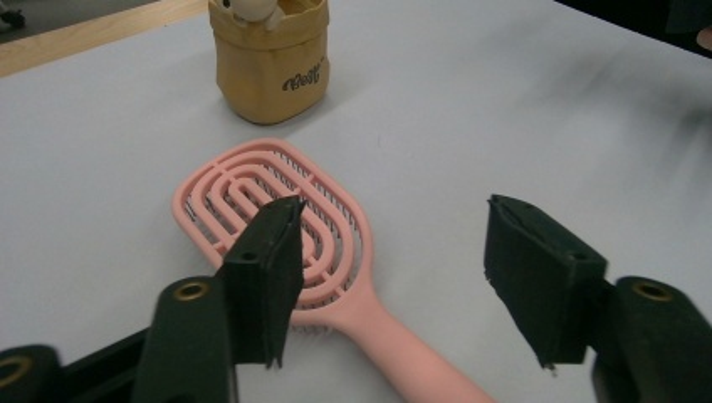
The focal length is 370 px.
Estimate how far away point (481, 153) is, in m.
0.273
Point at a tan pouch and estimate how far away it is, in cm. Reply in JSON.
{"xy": [272, 62], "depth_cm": 23.6}
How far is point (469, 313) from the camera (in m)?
0.196
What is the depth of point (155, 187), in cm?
23.2
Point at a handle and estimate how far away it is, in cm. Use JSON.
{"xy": [425, 380], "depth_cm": 14.9}
